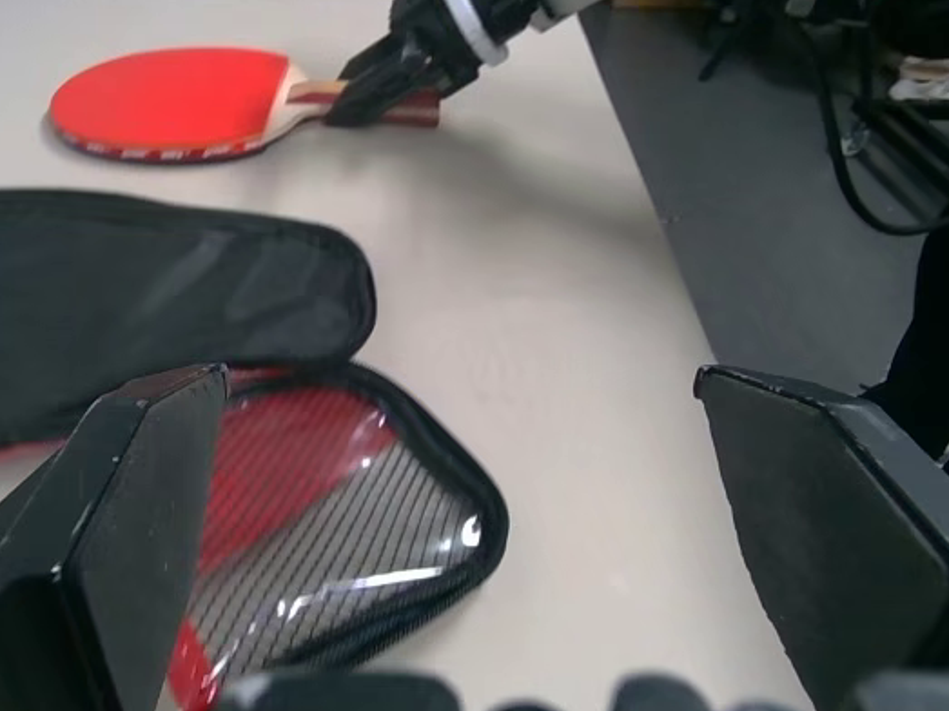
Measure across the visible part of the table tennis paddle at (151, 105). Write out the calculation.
True size ≈ 17.7 cm
Edge pixels: (51, 105), (329, 105)
Size in the image = 329 - 51 = 278 px
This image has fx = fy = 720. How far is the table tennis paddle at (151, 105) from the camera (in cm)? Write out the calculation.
Depth = focal length * true size / size in the image = 720 * 17.7 / 278 = 45.8 cm
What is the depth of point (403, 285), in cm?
34.3
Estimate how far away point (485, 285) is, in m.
0.345
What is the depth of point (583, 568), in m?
0.238
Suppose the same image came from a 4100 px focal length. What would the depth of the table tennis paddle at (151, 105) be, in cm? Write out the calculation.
Depth = focal length * true size / size in the image = 4100 * 17.7 / 278 = 261.0 cm
